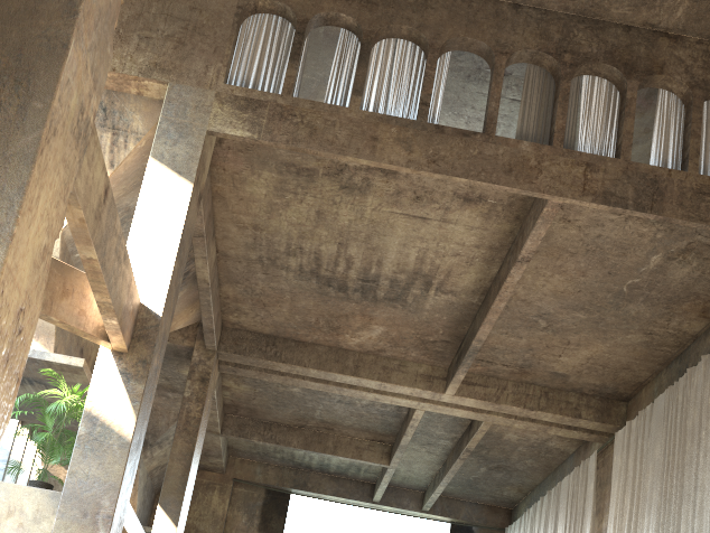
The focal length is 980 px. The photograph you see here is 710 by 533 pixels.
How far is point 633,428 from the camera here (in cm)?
1826

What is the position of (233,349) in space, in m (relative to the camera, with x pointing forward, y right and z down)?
(19.21, -2.37, 1.61)

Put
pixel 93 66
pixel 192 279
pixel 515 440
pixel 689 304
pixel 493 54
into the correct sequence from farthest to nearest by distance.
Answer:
pixel 515 440
pixel 192 279
pixel 689 304
pixel 493 54
pixel 93 66

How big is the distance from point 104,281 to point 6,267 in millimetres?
5587

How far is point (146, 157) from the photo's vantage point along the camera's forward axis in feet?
45.1

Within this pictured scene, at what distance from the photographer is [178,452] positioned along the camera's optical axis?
59.5 ft

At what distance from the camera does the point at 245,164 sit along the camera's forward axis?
14.3 m

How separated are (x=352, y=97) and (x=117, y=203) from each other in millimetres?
3626

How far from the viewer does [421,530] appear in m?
55.4

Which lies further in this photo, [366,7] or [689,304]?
[689,304]

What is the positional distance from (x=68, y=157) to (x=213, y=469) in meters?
23.1

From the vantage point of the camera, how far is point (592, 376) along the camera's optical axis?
736 inches

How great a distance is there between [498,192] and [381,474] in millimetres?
13762

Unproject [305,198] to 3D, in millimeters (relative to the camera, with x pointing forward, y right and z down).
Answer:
(14842, -735, -963)

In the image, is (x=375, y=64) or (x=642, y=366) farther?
(x=642, y=366)

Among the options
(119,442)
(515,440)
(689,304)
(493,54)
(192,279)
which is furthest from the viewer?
(515,440)

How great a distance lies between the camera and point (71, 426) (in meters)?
16.0

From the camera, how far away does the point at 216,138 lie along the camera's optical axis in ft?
45.5

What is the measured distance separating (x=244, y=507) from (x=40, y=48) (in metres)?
23.9

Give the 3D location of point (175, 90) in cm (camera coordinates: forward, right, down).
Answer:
(1292, -226, -217)

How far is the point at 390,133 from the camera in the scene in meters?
12.9

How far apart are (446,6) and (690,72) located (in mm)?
3317

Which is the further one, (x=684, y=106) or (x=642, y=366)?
(x=642, y=366)
